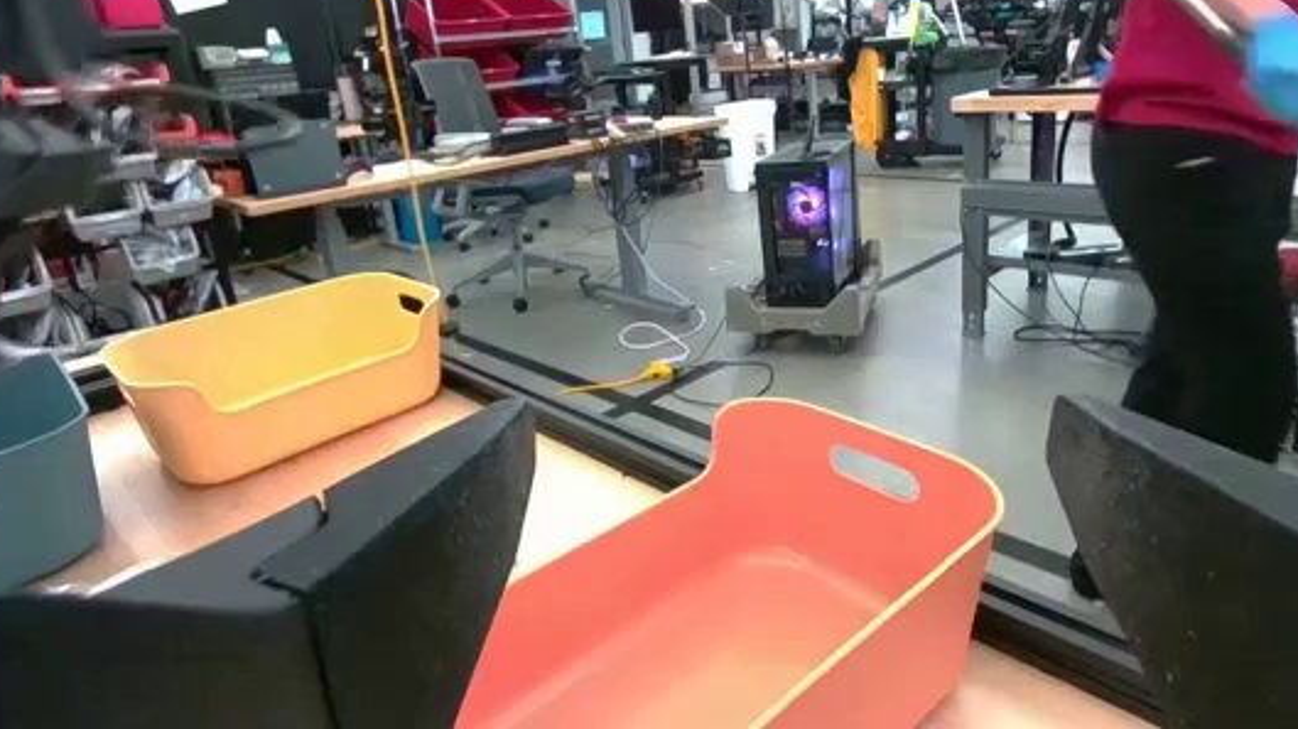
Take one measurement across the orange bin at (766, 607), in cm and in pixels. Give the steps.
True size: about 16.3 cm
Edge pixels: (550, 564), (985, 564)
Apparent size = 985 - 550 = 435 px
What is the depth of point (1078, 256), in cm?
245.3
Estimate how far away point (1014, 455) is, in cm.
189.2
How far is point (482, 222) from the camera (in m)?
3.495
